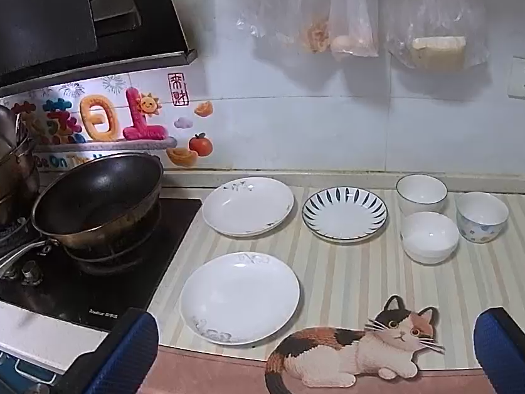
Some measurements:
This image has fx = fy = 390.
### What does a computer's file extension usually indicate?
The type of file

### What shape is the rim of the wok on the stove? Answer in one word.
Round

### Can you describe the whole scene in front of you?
I see a kitchen counter with several plates and bowls set out on a striped surface, next to a stove with a wok on it. Plastic bags hang on the tiled wall at the back, and there are colourful decorations on the wall behind the stove. A picture of a calico cat is at the front edge of the counter.

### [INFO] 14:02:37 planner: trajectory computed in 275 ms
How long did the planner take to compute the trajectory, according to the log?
The planner took 275 ms to compute the trajectory.

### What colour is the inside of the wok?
The inside of the wok is black.

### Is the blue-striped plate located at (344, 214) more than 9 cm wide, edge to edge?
yes

